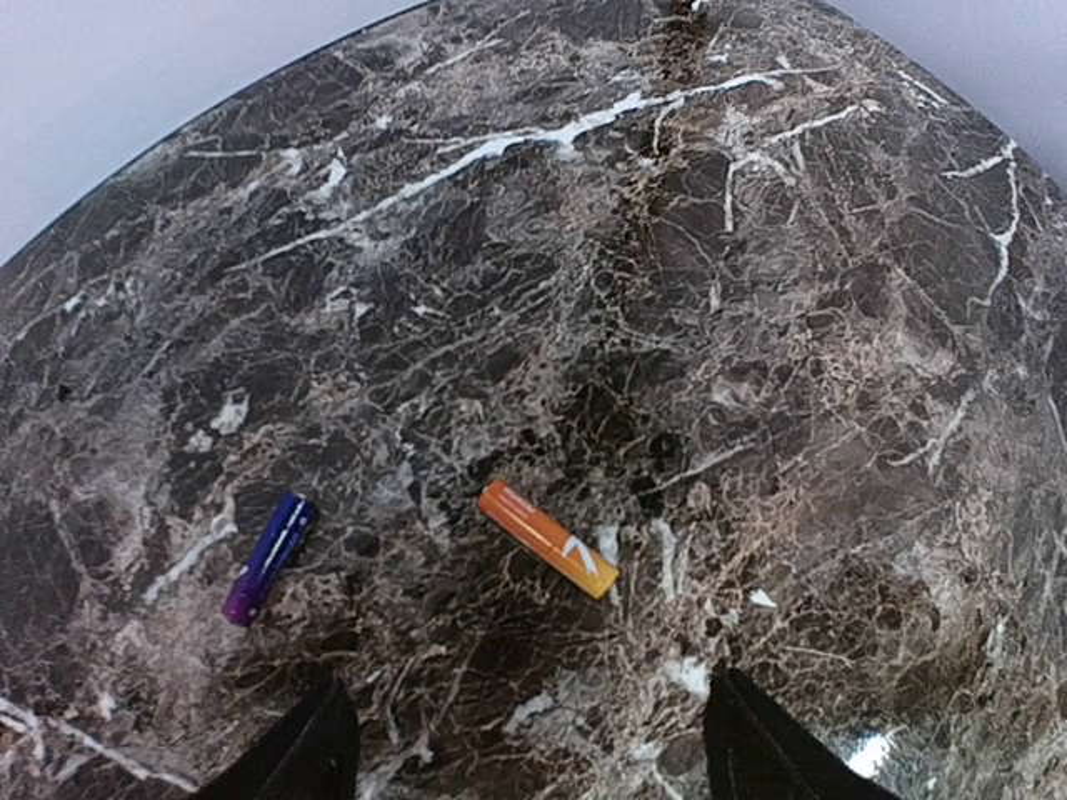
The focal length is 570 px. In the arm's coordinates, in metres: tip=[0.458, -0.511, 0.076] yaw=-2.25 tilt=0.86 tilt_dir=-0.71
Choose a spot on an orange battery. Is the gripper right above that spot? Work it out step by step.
Orange battery: pixel (520, 517)
Spot straight below the gripper: (525, 687)
Offset right in the image ~ -0.001 m
Offset up in the image ~ 0.046 m
Image right, in the arm's axes = (cos(yaw), sin(yaw)) = (cos(-2.25), sin(-2.25)) = (-0.628, -0.778)
Image up, in the arm's axes = (-sin(yaw), cos(yaw)) = (0.778, -0.628)
Move = offset right * image right + offset up * image up = -0.001 * (-0.628, -0.778) + 0.046 * (0.778, -0.628) = (0.036, -0.028) m
Target = tip + move = (0.458, -0.511) + (0.036, -0.028) = (0.494, -0.539) m
Length of the move = sqrt(0.036**2 + (-0.028)**2) = 0.046 m
Lined up (within 0.02 m)? 0.046 >= 0.02, so no
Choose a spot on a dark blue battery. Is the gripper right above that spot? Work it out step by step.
Dark blue battery: pixel (287, 529)
Spot straight below the gripper: (525, 687)
Offset right in the image ~ -0.068 m
Offset up in the image ~ 0.041 m
Image right, in the arm's axes = (cos(yaw), sin(yaw)) = (cos(-2.25), sin(-2.25)) = (-0.628, -0.778)
Image up, in the arm's axes = (-sin(yaw), cos(yaw)) = (0.778, -0.628)
Move = offset right * image right + offset up * image up = -0.068 * (-0.628, -0.778) + 0.041 * (0.778, -0.628) = (0.075, 0.027) m
Target = tip + move = (0.458, -0.511) + (0.075, 0.027) = (0.533, -0.484) m
Length of the move = sqrt(0.075**2 + 0.027**2) = 0.080 m
Lined up (within 0.02 m)? 0.080 >= 0.02, so no
